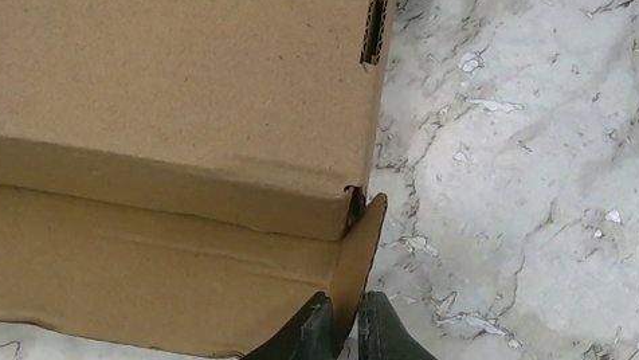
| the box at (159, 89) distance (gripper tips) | 7 centimeters. |
